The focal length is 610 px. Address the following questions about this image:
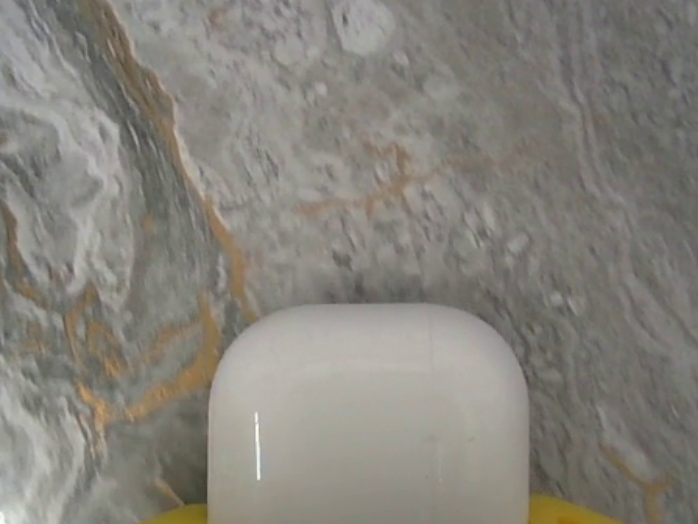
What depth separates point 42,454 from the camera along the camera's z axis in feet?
0.31

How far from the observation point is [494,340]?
0.09 metres

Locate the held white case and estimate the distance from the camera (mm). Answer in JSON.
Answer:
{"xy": [366, 492], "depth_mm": 76}

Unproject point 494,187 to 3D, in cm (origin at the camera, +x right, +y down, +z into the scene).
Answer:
(2.4, -1.2, 10.1)

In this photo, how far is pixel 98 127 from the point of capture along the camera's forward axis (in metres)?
0.10

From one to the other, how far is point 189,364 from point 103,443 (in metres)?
0.02

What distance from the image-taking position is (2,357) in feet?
0.32

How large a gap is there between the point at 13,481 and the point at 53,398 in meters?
0.01

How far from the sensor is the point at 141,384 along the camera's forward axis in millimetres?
96

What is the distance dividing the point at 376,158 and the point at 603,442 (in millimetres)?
60

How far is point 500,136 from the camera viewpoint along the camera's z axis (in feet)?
0.34

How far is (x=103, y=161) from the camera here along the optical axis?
3.94 inches

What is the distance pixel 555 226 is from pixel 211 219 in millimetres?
57

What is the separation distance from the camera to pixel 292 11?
0.10m

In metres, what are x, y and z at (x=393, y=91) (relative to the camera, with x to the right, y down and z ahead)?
(0.007, -0.028, 0.103)

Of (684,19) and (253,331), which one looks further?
(684,19)
